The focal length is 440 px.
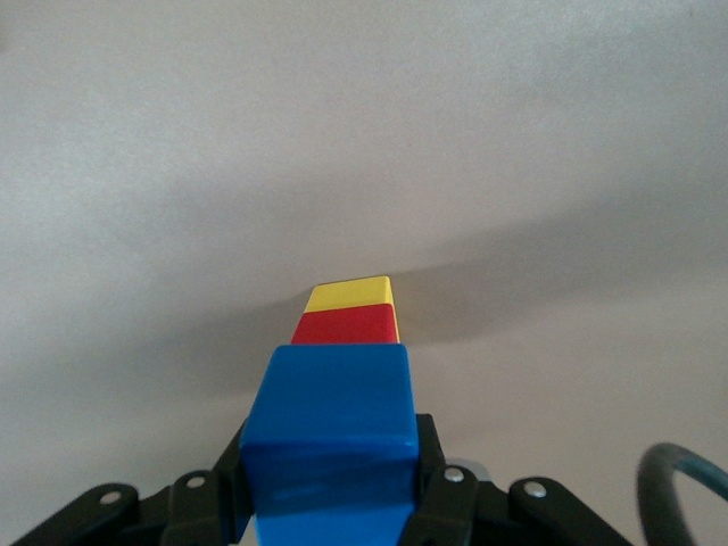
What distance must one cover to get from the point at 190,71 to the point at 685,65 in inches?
10.47

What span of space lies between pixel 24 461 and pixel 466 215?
1.286 ft

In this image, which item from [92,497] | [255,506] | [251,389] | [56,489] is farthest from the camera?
[56,489]

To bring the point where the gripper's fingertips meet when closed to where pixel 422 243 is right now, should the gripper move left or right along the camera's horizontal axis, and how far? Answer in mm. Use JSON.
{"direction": "right", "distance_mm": 45}

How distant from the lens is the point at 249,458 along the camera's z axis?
0.398 feet

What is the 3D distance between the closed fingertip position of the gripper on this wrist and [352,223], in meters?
0.139

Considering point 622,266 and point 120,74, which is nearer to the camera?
point 120,74

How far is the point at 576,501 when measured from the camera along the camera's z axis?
0.102 m

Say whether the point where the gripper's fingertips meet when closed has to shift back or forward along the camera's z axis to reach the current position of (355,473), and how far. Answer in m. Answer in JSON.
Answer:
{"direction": "back", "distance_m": 0.043}

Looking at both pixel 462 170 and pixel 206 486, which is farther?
pixel 462 170

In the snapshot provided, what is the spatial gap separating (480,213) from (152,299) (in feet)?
0.723

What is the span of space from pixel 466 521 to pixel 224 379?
0.255m

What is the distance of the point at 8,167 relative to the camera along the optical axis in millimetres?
268

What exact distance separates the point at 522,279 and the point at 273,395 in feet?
0.626

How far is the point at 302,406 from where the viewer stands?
0.133 meters

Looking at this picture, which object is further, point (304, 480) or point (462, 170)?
point (462, 170)

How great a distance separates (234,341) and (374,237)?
122mm

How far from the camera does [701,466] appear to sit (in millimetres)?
313

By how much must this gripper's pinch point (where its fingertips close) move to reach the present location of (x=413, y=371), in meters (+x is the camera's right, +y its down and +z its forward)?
(0.043, 0.007, 0.140)

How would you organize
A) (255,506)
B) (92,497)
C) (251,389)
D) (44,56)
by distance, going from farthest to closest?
1. (251,389)
2. (44,56)
3. (255,506)
4. (92,497)

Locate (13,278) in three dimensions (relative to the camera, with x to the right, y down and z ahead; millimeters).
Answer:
(-239, 2, 294)

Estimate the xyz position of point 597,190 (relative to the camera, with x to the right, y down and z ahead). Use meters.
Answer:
(0.134, -0.049, 0.254)

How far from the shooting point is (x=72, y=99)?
0.251 meters

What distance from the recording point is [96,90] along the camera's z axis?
0.249 metres

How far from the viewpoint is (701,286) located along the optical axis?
27.1 cm

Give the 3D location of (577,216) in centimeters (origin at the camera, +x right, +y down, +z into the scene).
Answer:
(12.5, -3.5, 26.0)

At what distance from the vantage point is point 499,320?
0.941 feet
